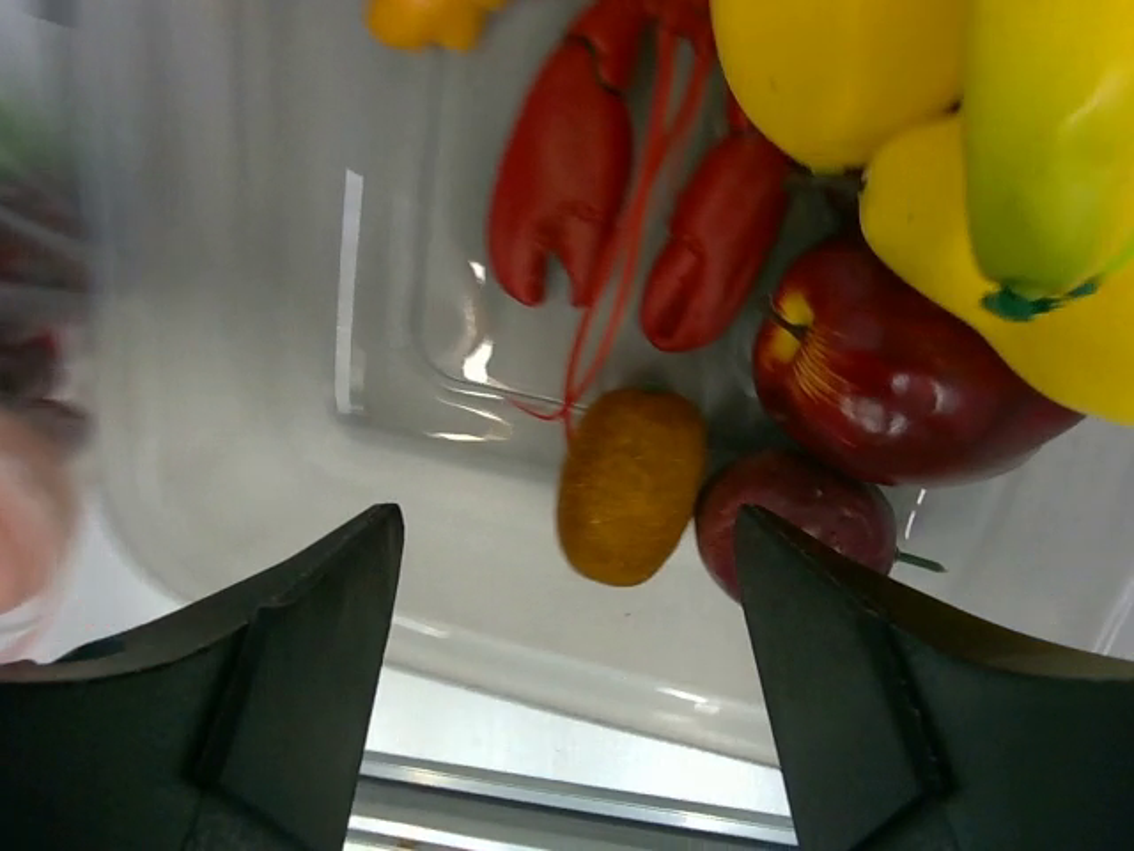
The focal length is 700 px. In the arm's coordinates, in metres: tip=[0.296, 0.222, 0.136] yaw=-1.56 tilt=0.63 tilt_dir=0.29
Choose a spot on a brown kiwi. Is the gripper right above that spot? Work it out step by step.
Brown kiwi: at (631, 474)
Going straight down, the gripper lands at: (616, 431)
Offset right in the image ≈ 0.006 m
Offset up in the image ≈ -0.012 m
Image right, in the arm's axes = (cos(yaw), sin(yaw)) = (cos(-1.56), sin(-1.56)) = (0.011, -1.000)
Image up, in the arm's axes = (-sin(yaw), cos(yaw)) = (1.000, 0.011)
Move = offset right × image right + offset up × image up = 0.006 × (0.011, -1.000) + (-0.012) × (1.000, 0.011) = (-0.012, -0.006) m
New position = tip + move = (0.296, 0.222) + (-0.012, -0.006) = (0.284, 0.216) m
Distance to move = √((-0.012)² + (-0.006)²) = 0.013 m
Lined up (within 0.02 m)? 0.013 < 0.02, so yes
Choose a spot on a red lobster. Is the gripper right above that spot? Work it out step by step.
Red lobster: at (560, 204)
Going straight down, the gripper lands at: (616, 431)
Offset right in the image ≈ -0.022 m
Offset up in the image ≈ 0.070 m
Image right, in the arm's axes = (cos(yaw), sin(yaw)) = (cos(-1.56), sin(-1.56)) = (0.011, -1.000)
Image up, in the arm's axes = (-sin(yaw), cos(yaw)) = (1.000, 0.011)
Move = offset right × image right + offset up × image up = -0.022 × (0.011, -1.000) + 0.070 × (1.000, 0.011) = (0.070, 0.023) m
New position = tip + move = (0.296, 0.222) + (0.070, 0.023) = (0.366, 0.245) m
Distance to move = √(0.070² + 0.023²) = 0.074 m
Lined up (within 0.02 m)? 0.074 ≥ 0.02, so no
